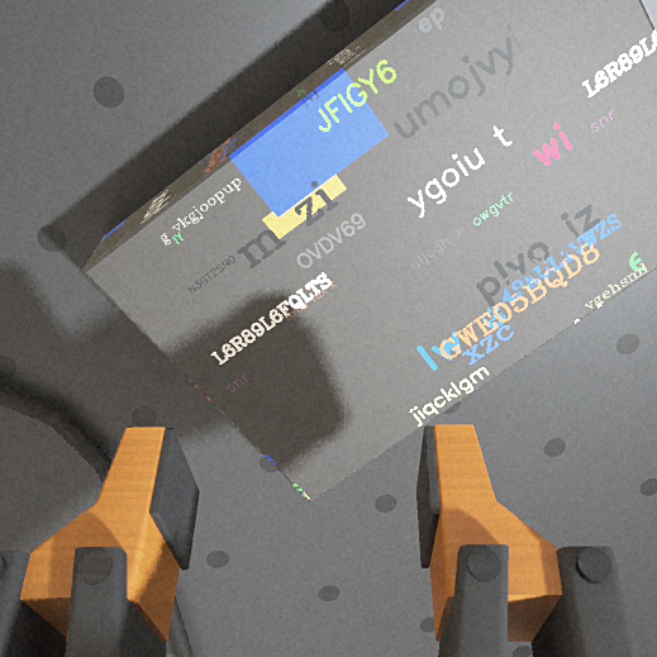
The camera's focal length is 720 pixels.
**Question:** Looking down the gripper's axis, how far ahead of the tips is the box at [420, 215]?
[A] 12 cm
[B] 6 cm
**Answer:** [B]

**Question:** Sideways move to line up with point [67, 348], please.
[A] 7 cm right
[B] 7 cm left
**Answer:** [B]

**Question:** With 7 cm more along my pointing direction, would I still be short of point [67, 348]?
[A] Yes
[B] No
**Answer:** [B]

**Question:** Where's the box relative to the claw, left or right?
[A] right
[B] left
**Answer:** [A]

